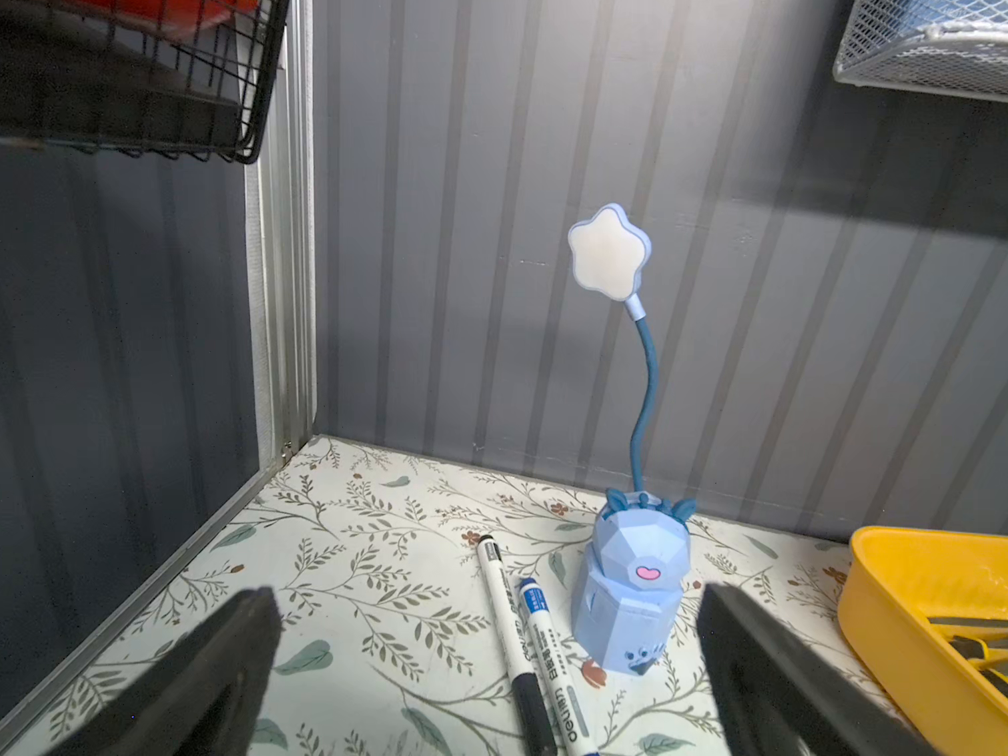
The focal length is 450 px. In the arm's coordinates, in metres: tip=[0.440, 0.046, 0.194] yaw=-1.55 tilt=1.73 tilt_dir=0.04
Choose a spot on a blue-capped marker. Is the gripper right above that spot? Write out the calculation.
Blue-capped marker: pixel (569, 718)
Spot straight below the gripper: below the image
Offset right in the image ≈ 0.064 m
Offset up in the image ≈ 0.094 m
Image right, in the arm's axes = (cos(yaw), sin(yaw)) = (cos(-1.55), sin(-1.55)) = (0.021, -1.000)
Image up, in the arm's axes = (-sin(yaw), cos(yaw)) = (1.000, 0.021)
Move = offset right × image right + offset up × image up = 0.064 × (0.021, -1.000) + 0.094 × (1.000, 0.021) = (0.095, -0.062) m
New position = tip + move = (0.440, 0.046) + (0.095, -0.062) = (0.535, -0.016) m
Distance to move = √(0.095² + (-0.062)²) = 0.113 m
Lined up (within 0.02 m)? 0.113 ≥ 0.02, so no
